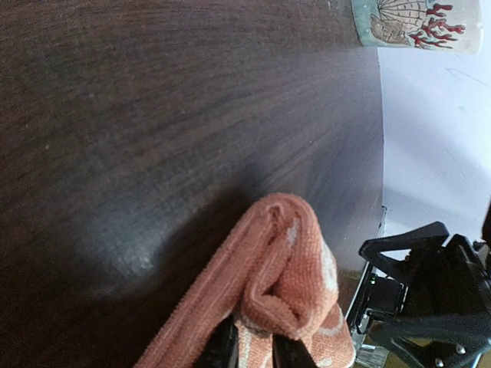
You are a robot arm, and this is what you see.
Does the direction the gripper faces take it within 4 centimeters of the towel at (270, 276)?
yep
